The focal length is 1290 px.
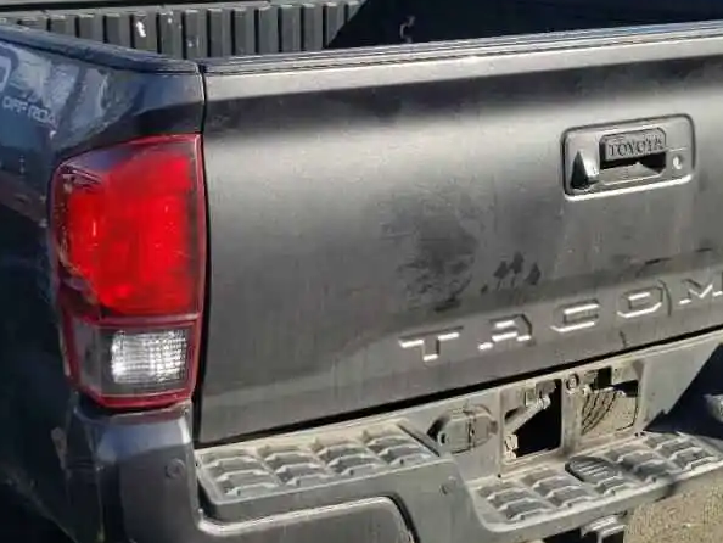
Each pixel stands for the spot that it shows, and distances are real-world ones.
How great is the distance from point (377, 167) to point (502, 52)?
354mm

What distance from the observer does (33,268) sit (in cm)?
251

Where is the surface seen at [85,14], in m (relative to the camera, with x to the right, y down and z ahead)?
(-0.94, -0.87, 4.31)

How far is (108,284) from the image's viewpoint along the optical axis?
234 centimetres

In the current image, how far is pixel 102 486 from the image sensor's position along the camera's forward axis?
239 cm

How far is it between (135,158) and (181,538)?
71 cm

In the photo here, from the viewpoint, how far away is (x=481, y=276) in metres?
2.72

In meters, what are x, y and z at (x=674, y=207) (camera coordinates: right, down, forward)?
(0.72, -0.15, 2.97)

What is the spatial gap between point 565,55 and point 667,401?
3.15 ft

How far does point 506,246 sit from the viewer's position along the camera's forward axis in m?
2.73

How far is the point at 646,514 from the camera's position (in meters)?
4.26

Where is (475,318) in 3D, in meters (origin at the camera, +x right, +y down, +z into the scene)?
(0.24, 0.10, 2.77)

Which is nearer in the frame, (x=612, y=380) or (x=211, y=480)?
(x=211, y=480)

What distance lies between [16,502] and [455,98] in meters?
1.32

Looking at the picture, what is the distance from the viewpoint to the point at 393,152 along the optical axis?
8.39 feet

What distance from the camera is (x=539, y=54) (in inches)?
105

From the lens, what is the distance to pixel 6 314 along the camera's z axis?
105 inches

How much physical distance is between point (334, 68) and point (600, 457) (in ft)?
3.96

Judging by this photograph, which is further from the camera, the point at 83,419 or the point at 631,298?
the point at 631,298

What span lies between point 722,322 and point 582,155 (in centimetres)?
73

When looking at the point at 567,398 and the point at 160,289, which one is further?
the point at 567,398
